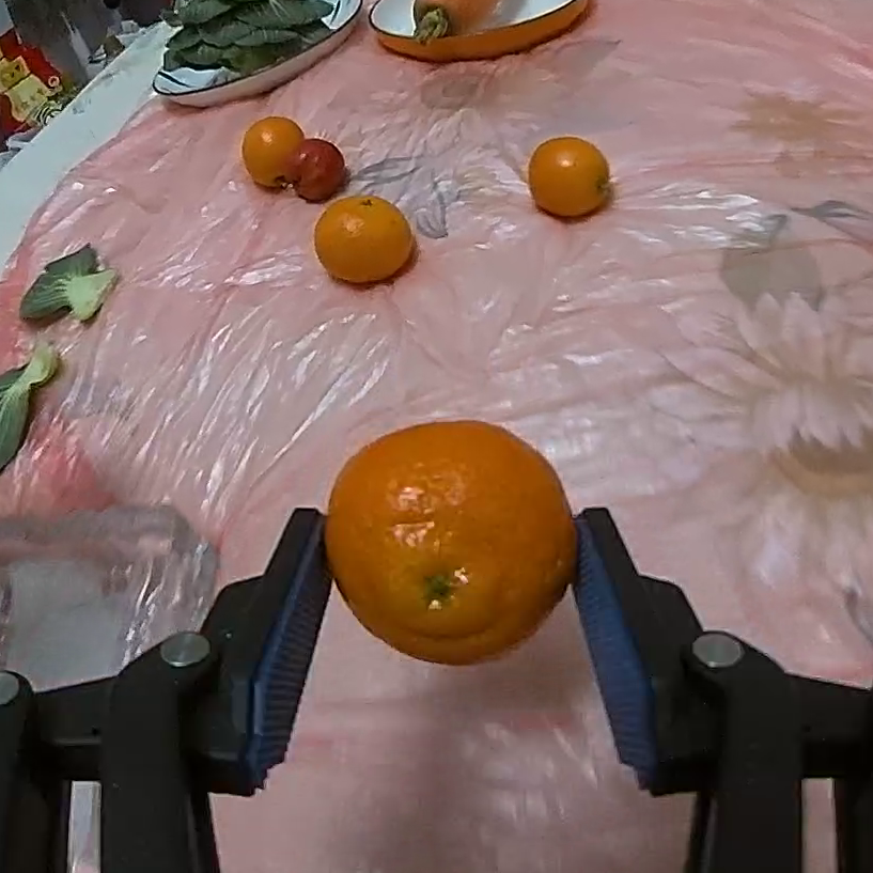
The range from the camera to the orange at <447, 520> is 9.7 cm.
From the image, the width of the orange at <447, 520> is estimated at 4.0 cm.
